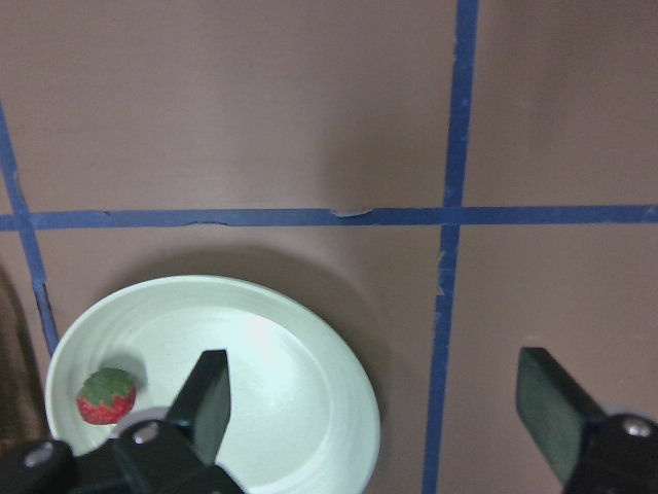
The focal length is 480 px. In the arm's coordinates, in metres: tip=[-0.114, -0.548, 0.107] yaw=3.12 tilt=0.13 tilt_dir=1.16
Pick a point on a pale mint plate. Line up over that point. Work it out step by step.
Pale mint plate: at (302, 432)
Where the gripper would land: (371, 253)
Offset right in the picture ≈ -0.043 m
Offset up in the picture ≈ -0.116 m
Picture right, in the arm's axes = (cos(yaw), sin(yaw)) = (cos(3.12), sin(3.12)) = (-1.000, 0.022)
Picture up, in the arm's axes = (-sin(yaw), cos(yaw)) = (-0.022, -1.000)
Move = offset right × picture right + offset up × picture up = -0.043 × (-1.000, 0.022) + (-0.116) × (-0.022, -1.000) = (0.046, 0.115) m
New position = tip + move = (-0.114, -0.548) + (0.046, 0.115) = (-0.068, -0.433) m
Length of the move = √(0.046² + 0.115²) = 0.124 m
Already lined up (within 0.02 m)? 0.124 ≥ 0.02, so no
